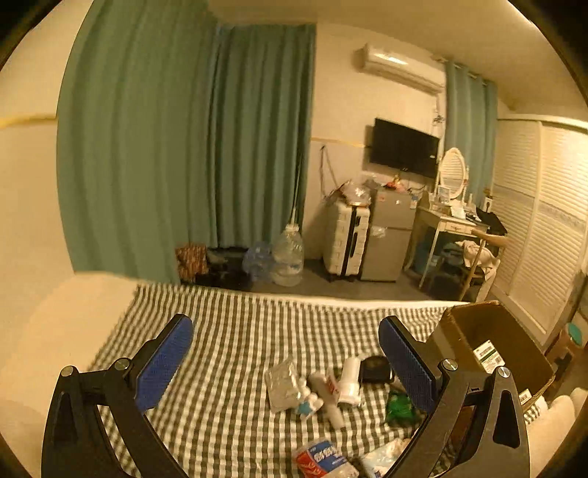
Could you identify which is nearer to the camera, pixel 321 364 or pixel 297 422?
pixel 297 422

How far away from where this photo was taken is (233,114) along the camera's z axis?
68.01 inches

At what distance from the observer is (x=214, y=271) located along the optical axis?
1.720 m

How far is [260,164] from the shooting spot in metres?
1.906

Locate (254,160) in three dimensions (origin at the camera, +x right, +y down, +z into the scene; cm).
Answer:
(-27.8, -82.0, 190.2)

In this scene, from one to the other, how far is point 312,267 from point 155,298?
5.294ft

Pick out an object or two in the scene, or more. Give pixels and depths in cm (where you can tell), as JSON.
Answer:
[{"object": "checkered cloth", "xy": [235, 342], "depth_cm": 43.7}, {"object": "clear plastic bag", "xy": [283, 382]}, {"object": "green packet", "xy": [399, 406], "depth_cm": 29.3}, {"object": "white bottle", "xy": [349, 379], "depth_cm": 34.0}, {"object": "pale bed", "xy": [63, 331]}, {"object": "red-labelled bottle", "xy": [323, 460]}]

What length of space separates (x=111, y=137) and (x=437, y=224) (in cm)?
222.4

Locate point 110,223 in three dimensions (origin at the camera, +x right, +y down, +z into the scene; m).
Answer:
(-0.748, -0.121, 0.755)

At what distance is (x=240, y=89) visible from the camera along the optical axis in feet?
5.335

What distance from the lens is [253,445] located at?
9.74 inches

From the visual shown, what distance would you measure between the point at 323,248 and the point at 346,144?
3.132ft

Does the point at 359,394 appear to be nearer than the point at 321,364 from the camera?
Yes

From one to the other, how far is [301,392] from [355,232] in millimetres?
1486

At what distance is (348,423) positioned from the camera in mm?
288

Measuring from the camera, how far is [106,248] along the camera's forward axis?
2.417ft

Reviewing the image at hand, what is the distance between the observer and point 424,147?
1.652 meters

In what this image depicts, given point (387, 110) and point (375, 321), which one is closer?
point (375, 321)
